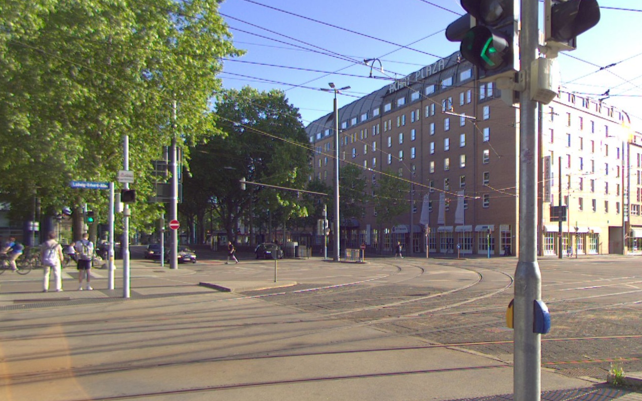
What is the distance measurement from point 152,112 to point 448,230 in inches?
1777

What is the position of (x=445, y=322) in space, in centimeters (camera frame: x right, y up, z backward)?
(248, -234, -943)

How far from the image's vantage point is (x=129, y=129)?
3041 cm

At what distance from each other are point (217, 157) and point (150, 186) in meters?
37.9

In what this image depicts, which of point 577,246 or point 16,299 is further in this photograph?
point 577,246

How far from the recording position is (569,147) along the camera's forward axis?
64.5m

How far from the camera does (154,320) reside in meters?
10.4

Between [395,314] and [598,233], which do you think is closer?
[395,314]

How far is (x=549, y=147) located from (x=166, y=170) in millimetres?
49225

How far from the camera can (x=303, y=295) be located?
13954 millimetres

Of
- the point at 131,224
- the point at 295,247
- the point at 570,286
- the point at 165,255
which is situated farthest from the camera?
the point at 295,247

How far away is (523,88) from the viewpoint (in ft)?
9.26

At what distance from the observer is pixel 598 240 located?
223ft

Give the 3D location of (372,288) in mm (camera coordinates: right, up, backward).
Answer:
(1664, -2730, -15534)

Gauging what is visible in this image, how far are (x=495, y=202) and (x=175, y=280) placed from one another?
48.5m

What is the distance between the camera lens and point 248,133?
194 feet

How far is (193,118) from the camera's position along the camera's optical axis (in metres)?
34.6

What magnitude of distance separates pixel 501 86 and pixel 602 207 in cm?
7825

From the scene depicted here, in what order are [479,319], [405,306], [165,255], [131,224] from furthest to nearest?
1. [165,255]
2. [131,224]
3. [405,306]
4. [479,319]

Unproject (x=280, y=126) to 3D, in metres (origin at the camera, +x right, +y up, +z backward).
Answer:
(-4.59, 8.25, -59.17)

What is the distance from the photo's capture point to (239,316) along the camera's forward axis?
1064cm

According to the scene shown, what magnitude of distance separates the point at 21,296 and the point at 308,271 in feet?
41.4

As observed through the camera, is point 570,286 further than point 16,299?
Yes
